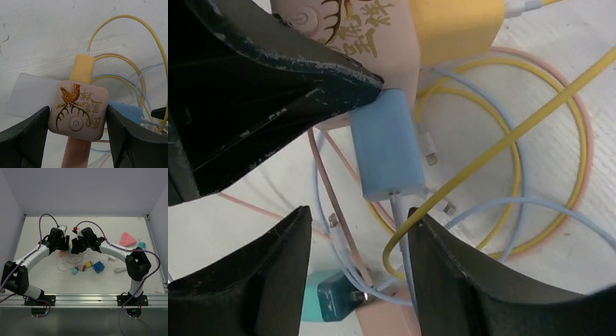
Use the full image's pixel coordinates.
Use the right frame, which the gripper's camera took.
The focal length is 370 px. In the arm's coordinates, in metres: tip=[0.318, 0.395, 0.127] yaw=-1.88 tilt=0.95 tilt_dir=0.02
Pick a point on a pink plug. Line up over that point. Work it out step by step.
Pink plug: pixel (392, 335)
Where the gripper would land: (426, 198)
Gap right in the picture ≈ -0.019 m
Gap up in the picture ≈ -0.089 m
Picture right, in the arm's axes = (cos(yaw), sin(yaw)) = (cos(-1.88), sin(-1.88)) = (-0.304, -0.953)
Picture up, in the arm's axes = (-sin(yaw), cos(yaw)) = (0.953, -0.304)
Move = gap right × picture right + gap up × picture up = -0.019 × (-0.304, -0.953) + (-0.089) × (0.953, -0.304) = (-0.079, 0.045) m
Target = tip + move = (0.318, 0.395) + (-0.079, 0.045) = (0.239, 0.440) m
Length of the move = √((-0.079)² + 0.045²) = 0.091 m
Lined up to begin with (within 0.02 m)? 0.091 ≥ 0.02, so no
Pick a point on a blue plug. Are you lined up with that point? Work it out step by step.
Blue plug: pixel (387, 149)
Where the gripper would land: (426, 198)
Gap right in the picture ≈ 0.011 m, after correcting for the viewing angle (in raw pixels, the point is left of the landing spot)
Gap up in the picture ≈ 0.027 m
Picture right, in the arm's axes = (cos(yaw), sin(yaw)) = (cos(-1.88), sin(-1.88)) = (-0.304, -0.953)
Picture up, in the arm's axes = (-sin(yaw), cos(yaw)) = (0.953, -0.304)
Move = gap right × picture right + gap up × picture up = 0.011 × (-0.304, -0.953) + 0.027 × (0.953, -0.304) = (0.022, -0.019) m
Target = tip + move = (0.318, 0.395) + (0.022, -0.019) = (0.340, 0.376) m
Length of the move = √(0.022² + (-0.019)²) = 0.029 m
Lined up (within 0.02 m)? 0.029 ≥ 0.02, so no
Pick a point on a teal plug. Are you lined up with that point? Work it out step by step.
Teal plug: pixel (328, 297)
Where the gripper would land: (426, 198)
Gap right in the picture ≈ -0.059 m
Gap up in the picture ≈ -0.065 m
Picture right, in the arm's axes = (cos(yaw), sin(yaw)) = (cos(-1.88), sin(-1.88)) = (-0.304, -0.953)
Picture up, in the arm's axes = (-sin(yaw), cos(yaw)) = (0.953, -0.304)
Move = gap right × picture right + gap up × picture up = -0.059 × (-0.304, -0.953) + (-0.065) × (0.953, -0.304) = (-0.044, 0.076) m
Target = tip + move = (0.318, 0.395) + (-0.044, 0.076) = (0.274, 0.471) m
Length of the move = √((-0.044)² + 0.076²) = 0.088 m
Lined up (within 0.02 m)? 0.088 ≥ 0.02, so no
